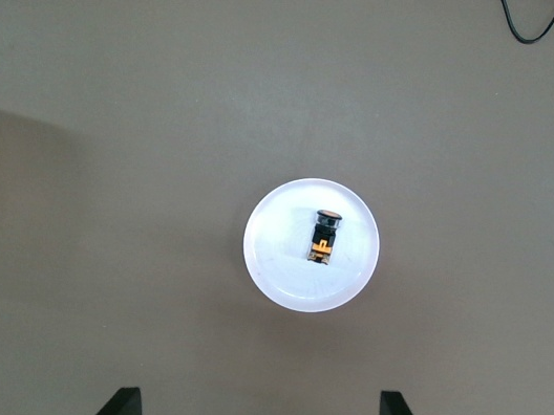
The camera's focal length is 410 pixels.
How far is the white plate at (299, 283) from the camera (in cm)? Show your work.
Physical span ≈ 18.4 cm
Edges: (243, 245), (378, 245)
Span in pixels = 378 - 243 = 135 px
Depth = focal length × physical span / span in pixels = 410 × 18.4 / 135 = 55.9 cm
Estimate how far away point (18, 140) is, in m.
0.547
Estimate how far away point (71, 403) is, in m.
0.620
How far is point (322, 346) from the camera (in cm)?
60.0
